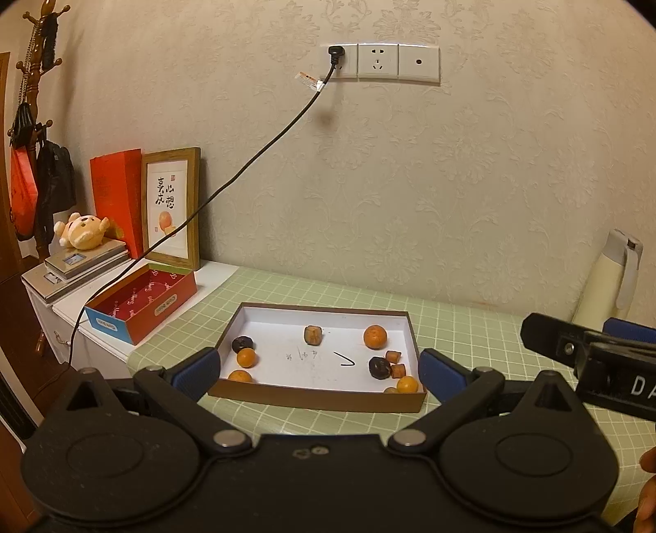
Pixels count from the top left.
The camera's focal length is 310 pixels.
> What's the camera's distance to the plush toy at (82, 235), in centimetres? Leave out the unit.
75.1
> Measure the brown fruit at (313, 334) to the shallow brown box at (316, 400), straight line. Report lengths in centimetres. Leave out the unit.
14.7
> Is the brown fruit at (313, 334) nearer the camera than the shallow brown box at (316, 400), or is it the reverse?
shallow brown box
